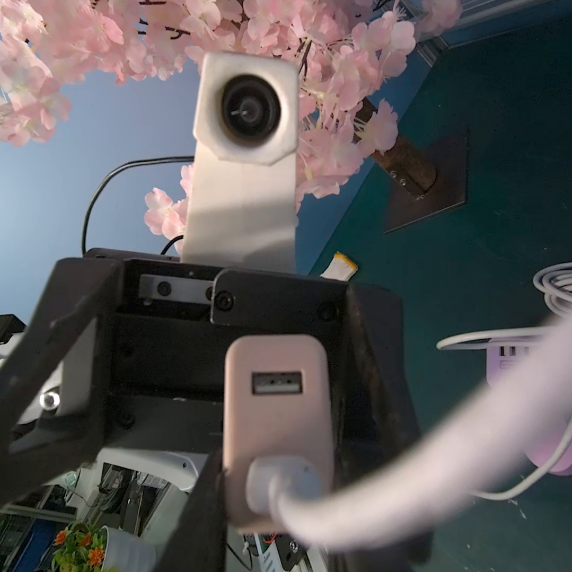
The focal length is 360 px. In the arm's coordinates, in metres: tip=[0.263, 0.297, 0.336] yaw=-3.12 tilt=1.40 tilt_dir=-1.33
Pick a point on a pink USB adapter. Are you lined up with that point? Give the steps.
Pink USB adapter: at (277, 392)
Where the gripper would land if it went straight down: (274, 473)
Gap right in the picture ~ 0.016 m
Gap up in the picture ~ 0.011 m
Picture right, in the arm's axes = (cos(yaw), sin(yaw)) = (cos(-3.12), sin(-3.12)) = (-1.000, -0.022)
Picture up, in the arm's axes = (-sin(yaw), cos(yaw)) = (0.022, -1.000)
Move = gap right * picture right + gap up * picture up = 0.016 * (-1.000, -0.022) + 0.011 * (0.022, -1.000) = (-0.016, -0.011) m
Target = tip + move = (0.263, 0.297) + (-0.016, -0.011) = (0.247, 0.286) m
Distance to move = sqrt((-0.016)**2 + (-0.011)**2) = 0.019 m
Lined up (within 0.02 m)? 0.019 < 0.02, so yes
